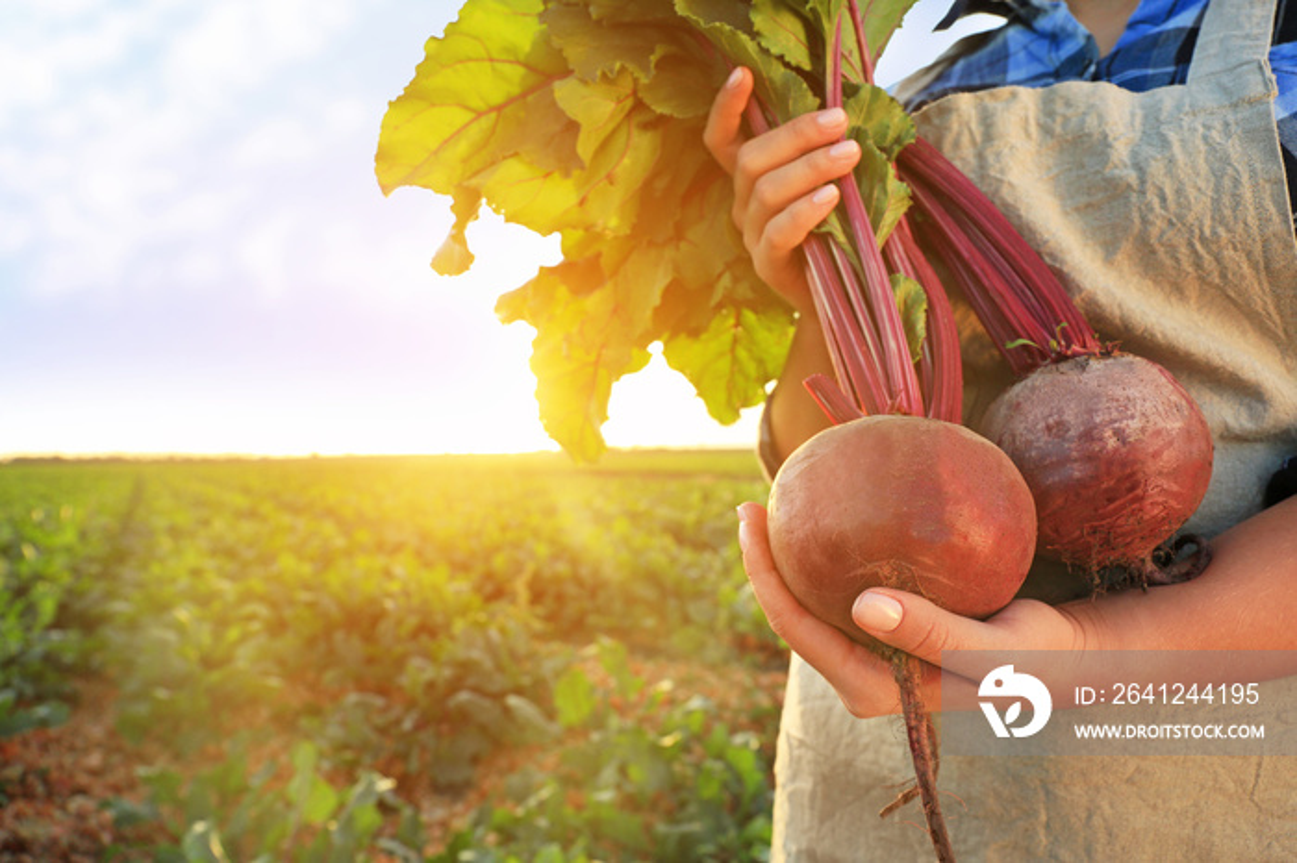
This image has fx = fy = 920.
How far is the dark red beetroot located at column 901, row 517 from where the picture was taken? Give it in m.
0.377 m

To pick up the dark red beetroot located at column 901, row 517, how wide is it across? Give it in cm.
11.0 cm

